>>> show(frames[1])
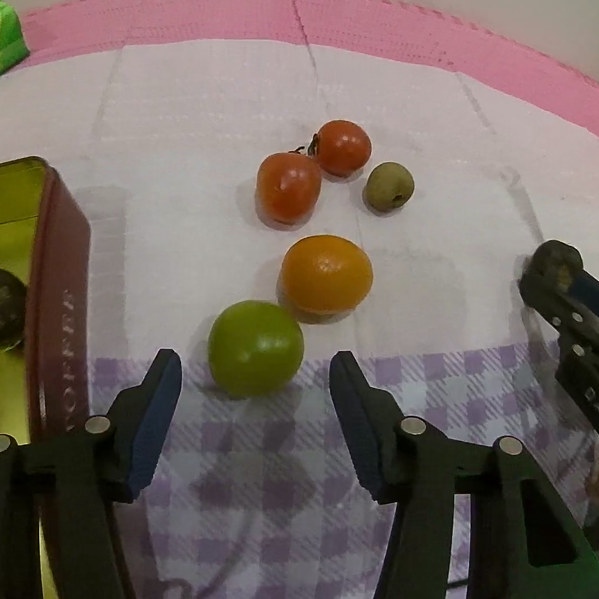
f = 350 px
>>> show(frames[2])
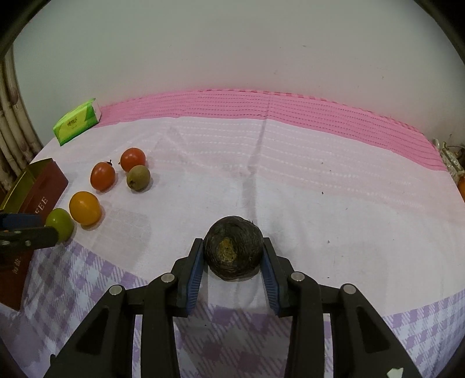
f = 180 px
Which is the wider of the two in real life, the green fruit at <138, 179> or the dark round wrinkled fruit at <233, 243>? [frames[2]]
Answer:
The dark round wrinkled fruit
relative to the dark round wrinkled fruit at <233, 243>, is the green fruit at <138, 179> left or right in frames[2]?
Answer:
Left
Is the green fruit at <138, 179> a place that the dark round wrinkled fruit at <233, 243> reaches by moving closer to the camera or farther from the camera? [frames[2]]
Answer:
Farther
